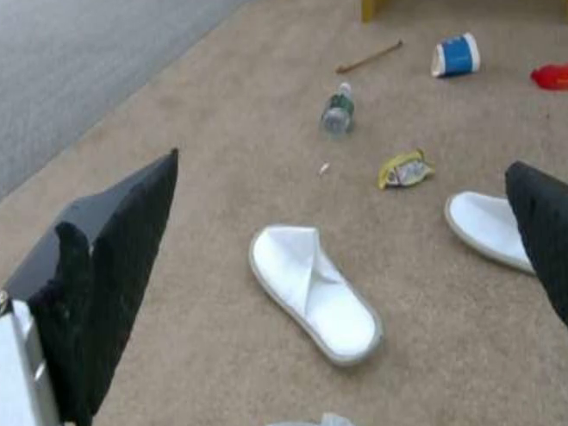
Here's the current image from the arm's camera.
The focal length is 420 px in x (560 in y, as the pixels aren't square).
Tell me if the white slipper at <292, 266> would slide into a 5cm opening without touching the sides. No.
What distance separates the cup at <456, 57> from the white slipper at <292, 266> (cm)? I'd say 67.6cm.
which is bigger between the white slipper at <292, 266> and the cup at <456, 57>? The white slipper is bigger in reality.
